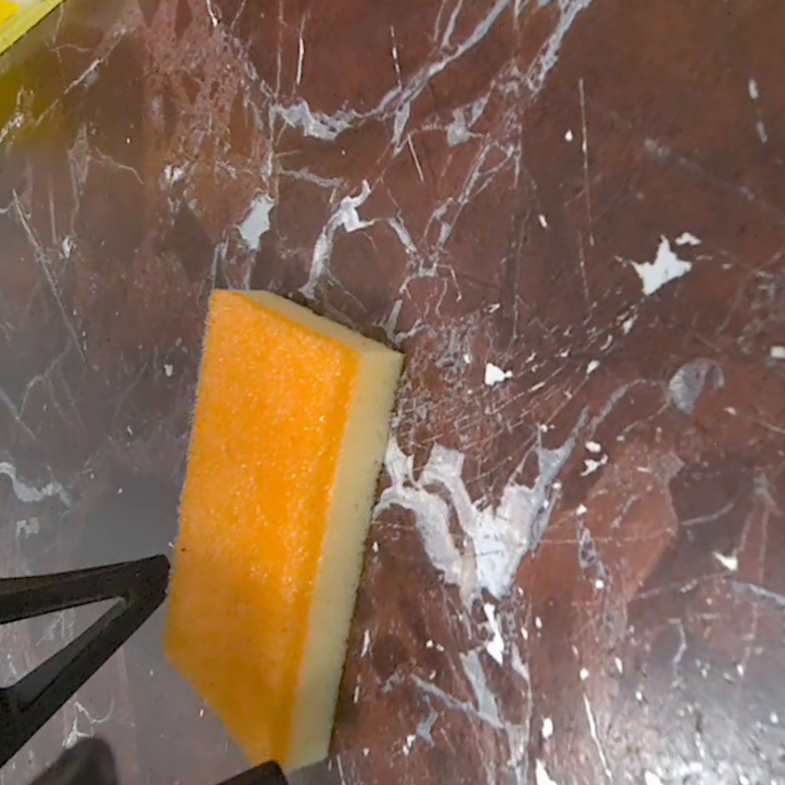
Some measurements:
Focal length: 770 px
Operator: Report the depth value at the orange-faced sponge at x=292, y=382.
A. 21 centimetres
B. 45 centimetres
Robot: A
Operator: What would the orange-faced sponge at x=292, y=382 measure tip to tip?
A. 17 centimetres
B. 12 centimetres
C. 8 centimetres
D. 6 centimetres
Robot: B
